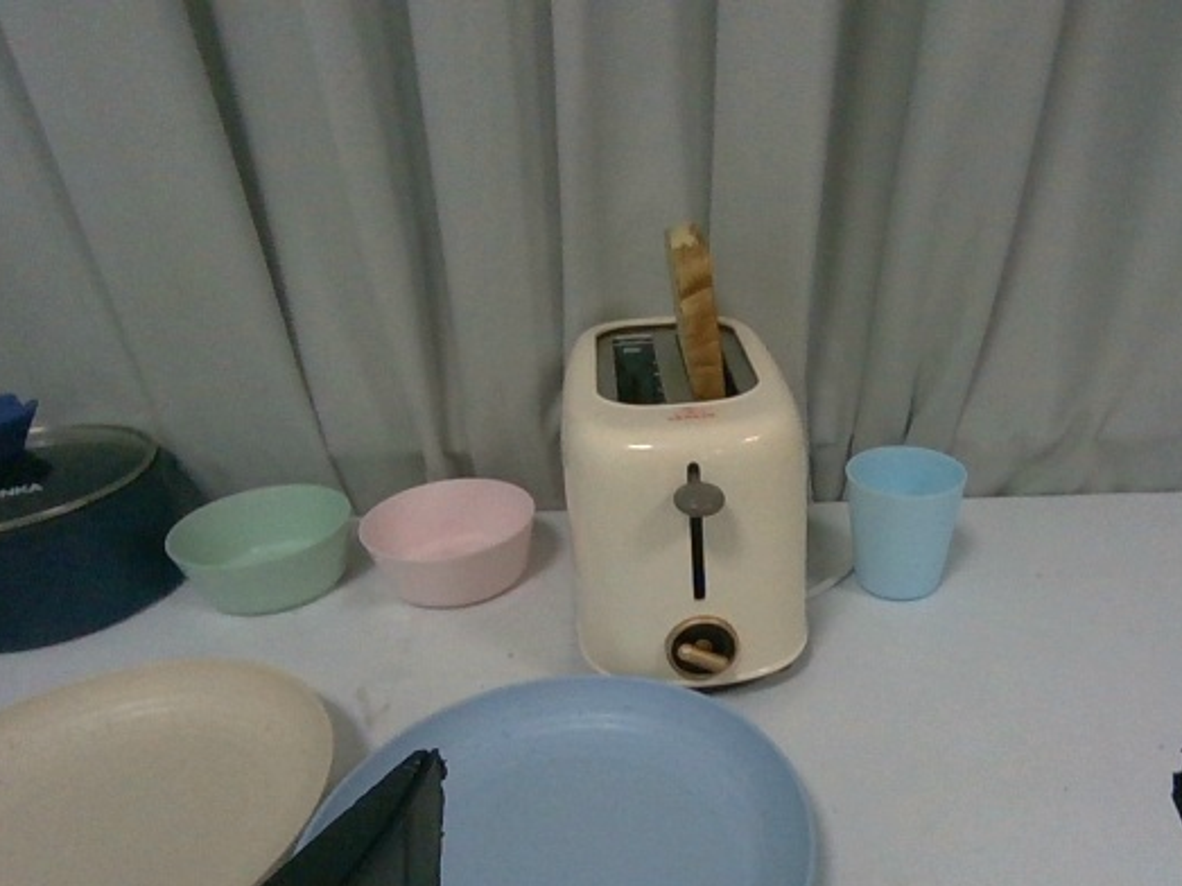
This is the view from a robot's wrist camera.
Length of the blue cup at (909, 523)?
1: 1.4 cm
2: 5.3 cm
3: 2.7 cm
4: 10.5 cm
4: 10.5 cm
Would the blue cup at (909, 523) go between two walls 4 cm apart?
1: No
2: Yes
1: No
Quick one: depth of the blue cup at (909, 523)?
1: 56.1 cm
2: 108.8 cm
1: 56.1 cm
